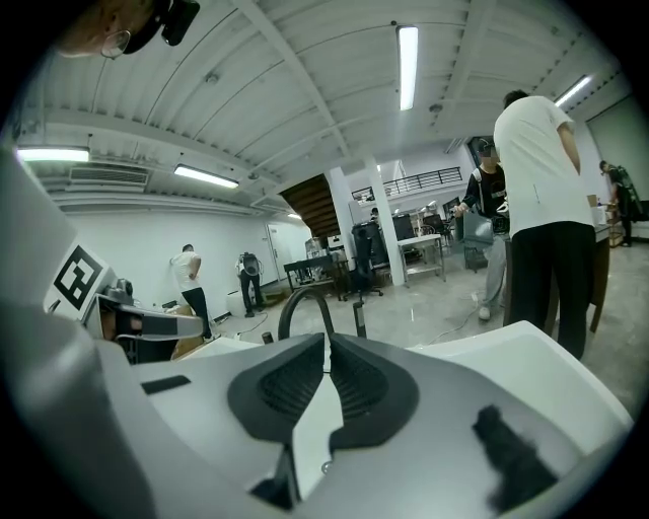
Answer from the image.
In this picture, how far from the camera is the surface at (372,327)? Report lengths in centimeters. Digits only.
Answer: 163.3
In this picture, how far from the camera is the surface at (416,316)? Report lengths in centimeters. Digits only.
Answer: 158.2
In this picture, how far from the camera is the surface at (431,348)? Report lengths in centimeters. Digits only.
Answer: 41.1
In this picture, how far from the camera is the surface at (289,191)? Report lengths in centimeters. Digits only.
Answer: 389.8
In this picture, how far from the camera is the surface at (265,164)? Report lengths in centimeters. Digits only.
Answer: 270.1
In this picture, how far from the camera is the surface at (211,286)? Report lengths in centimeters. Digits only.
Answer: 298.7
